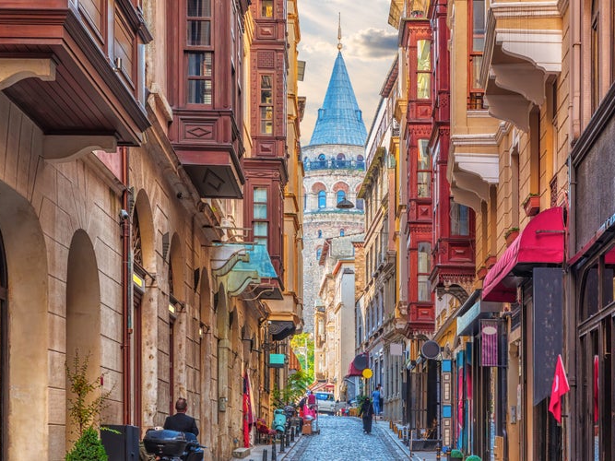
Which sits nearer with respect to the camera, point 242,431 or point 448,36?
point 448,36

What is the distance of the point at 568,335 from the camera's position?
16.0 metres

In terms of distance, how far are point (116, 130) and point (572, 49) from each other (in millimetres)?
6038

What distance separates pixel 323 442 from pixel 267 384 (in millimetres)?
10244

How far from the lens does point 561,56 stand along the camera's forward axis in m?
17.3

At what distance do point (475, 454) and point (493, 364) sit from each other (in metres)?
5.94

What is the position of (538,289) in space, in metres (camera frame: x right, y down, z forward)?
(2.86, 0.72, 16.45)

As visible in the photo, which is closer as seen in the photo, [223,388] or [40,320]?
[40,320]

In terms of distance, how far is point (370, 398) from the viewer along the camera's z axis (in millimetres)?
48422

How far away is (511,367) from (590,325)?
8.27 meters

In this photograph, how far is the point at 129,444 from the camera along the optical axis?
1498cm

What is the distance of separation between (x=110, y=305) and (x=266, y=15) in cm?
2542

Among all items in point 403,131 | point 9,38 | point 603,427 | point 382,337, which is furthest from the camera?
point 382,337

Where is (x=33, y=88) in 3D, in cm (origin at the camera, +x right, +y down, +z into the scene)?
(-227, -118, 1106)

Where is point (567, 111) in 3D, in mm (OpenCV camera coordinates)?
(3204, -1471, 16415)

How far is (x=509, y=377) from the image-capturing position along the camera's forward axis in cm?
2280

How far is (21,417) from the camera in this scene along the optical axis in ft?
40.6

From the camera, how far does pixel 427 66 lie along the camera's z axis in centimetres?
4135

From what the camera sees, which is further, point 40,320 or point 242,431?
point 242,431

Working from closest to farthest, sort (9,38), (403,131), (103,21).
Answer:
(9,38)
(103,21)
(403,131)

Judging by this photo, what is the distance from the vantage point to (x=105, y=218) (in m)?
15.5

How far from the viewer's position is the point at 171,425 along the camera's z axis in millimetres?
18358

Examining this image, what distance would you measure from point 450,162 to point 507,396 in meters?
4.95
